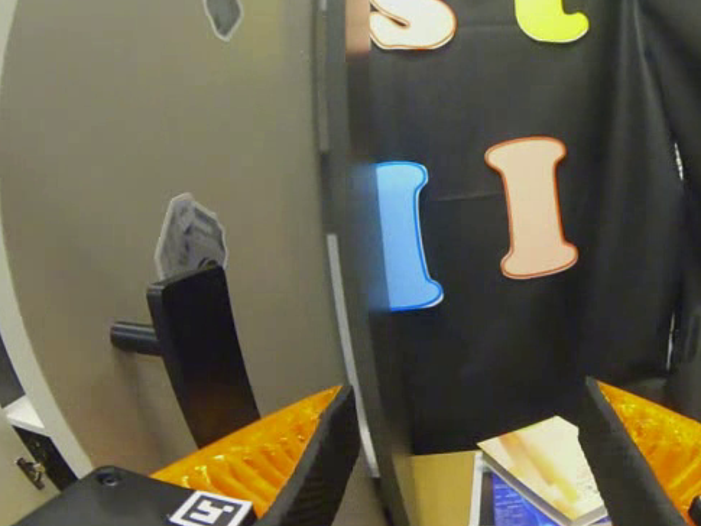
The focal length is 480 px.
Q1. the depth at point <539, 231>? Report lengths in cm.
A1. about 85.5 centimeters

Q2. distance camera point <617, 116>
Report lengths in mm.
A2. about 811 millimeters

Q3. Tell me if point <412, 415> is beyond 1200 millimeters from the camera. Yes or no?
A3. no

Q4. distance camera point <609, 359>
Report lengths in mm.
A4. about 883 millimeters

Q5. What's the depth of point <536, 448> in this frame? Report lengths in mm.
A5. about 669 millimeters

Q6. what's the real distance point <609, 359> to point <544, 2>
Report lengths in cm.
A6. about 92.2 centimeters

